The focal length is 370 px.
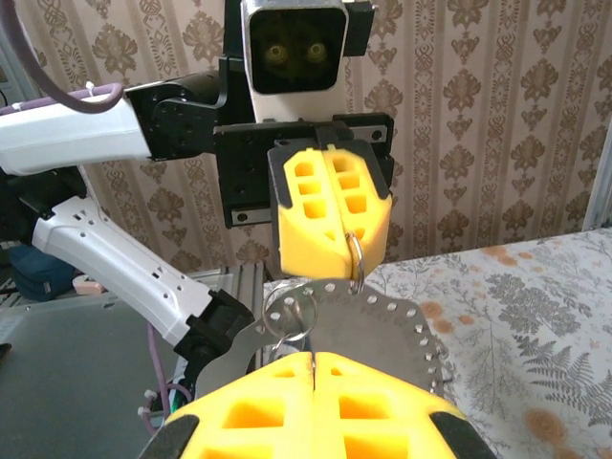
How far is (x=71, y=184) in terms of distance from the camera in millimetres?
386

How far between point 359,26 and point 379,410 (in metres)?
0.158

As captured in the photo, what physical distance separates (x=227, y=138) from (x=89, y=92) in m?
0.188

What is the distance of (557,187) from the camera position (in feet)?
2.521

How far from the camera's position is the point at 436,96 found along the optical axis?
2.163 feet

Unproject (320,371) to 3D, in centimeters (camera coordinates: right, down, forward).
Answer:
(0.3, 3.0, 8.0)

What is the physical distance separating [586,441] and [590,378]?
9.1 cm

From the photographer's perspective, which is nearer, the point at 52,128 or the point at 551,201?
the point at 52,128

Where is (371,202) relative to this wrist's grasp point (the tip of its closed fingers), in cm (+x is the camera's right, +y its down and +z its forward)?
(2.6, -4.7, 6.9)

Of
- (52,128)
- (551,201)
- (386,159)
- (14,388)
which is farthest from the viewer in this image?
(551,201)

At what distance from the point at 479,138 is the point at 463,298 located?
30.9cm

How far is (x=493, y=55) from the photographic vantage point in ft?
2.083

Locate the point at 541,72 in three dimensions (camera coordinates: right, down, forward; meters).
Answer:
(0.413, -0.279, 0.655)

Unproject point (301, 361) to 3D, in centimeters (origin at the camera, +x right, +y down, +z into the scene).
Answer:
(-0.2, 3.0, 8.4)

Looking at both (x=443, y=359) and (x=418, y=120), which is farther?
(x=418, y=120)

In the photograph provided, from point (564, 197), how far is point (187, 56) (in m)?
0.786

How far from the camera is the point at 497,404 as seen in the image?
0.442 meters

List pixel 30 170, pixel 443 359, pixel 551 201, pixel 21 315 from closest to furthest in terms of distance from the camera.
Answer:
pixel 30 170 → pixel 443 359 → pixel 21 315 → pixel 551 201

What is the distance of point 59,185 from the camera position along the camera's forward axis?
0.378 metres

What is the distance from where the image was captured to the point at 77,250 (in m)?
0.383

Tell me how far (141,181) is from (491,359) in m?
0.638

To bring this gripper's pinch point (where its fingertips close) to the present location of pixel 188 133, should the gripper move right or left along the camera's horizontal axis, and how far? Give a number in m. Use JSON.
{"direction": "left", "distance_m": 0.090}

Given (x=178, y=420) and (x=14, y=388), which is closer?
(x=178, y=420)

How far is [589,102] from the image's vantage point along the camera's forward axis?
689 millimetres

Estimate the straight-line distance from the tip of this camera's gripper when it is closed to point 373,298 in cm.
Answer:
5.9

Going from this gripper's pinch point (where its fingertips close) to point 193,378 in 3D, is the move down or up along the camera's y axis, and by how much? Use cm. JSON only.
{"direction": "down", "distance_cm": 13.4}

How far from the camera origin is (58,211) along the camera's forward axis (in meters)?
0.376
